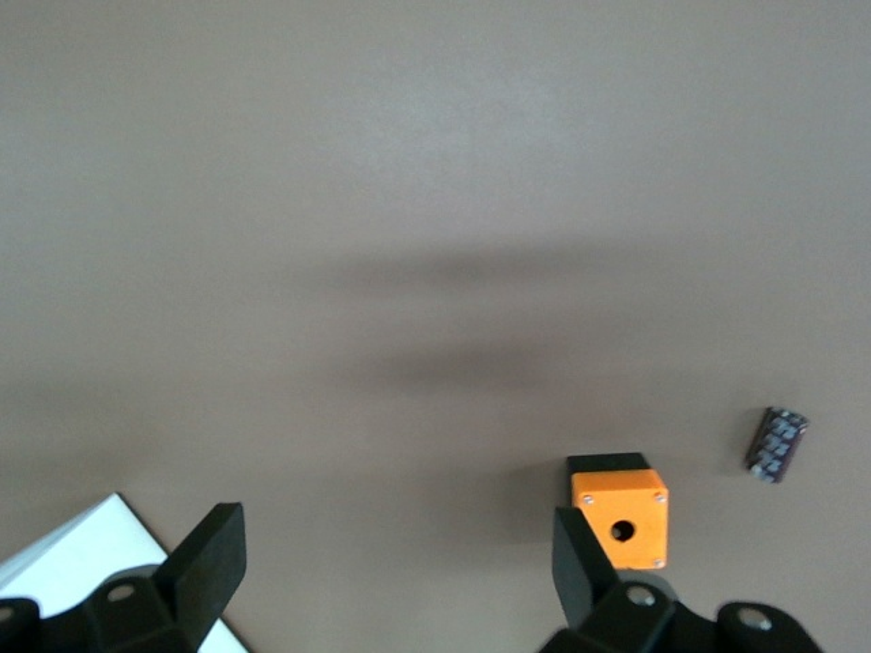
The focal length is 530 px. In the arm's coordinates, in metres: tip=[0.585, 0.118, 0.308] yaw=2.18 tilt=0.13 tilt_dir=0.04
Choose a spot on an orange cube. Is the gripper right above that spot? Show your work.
Orange cube: at (621, 516)
Where the gripper would land: (448, 315)
Error right in the picture: about 0.147 m
Error up in the picture: about -0.162 m
Picture right, in the arm's axes = (cos(yaw), sin(yaw)) = (cos(2.18), sin(2.18)) = (-0.572, 0.820)
Picture up, in the arm's axes = (-sin(yaw), cos(yaw)) = (-0.820, -0.572)
Move = error right * picture right + error up * picture up = 0.147 * (-0.572, 0.820) + (-0.162) * (-0.820, -0.572) = (0.049, 0.213) m
Goal = tip + move = (0.585, 0.118) + (0.049, 0.213) = (0.634, 0.331) m
Distance to move = sqrt(0.049^2 + 0.213^2) = 0.219 m
Lined up (within 0.02 m)? 0.219 >= 0.02, so no
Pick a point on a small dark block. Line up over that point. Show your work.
Small dark block: at (779, 444)
Where the gripper would land: (448, 315)
Error right in the picture: about 0.290 m
Error up in the picture: about -0.112 m
Picture right, in the arm's axes = (cos(yaw), sin(yaw)) = (cos(2.18), sin(2.18)) = (-0.572, 0.820)
Picture up, in the arm's axes = (-sin(yaw), cos(yaw)) = (-0.820, -0.572)
Move = error right * picture right + error up * picture up = 0.290 * (-0.572, 0.820) + (-0.112) * (-0.820, -0.572) = (-0.074, 0.302) m
Goal = tip + move = (0.585, 0.118) + (-0.074, 0.302) = (0.511, 0.420) m
Distance to move = sqrt((-0.074)^2 + 0.302^2) = 0.311 m
Lined up already (within 0.02 m)? 0.311 >= 0.02, so no
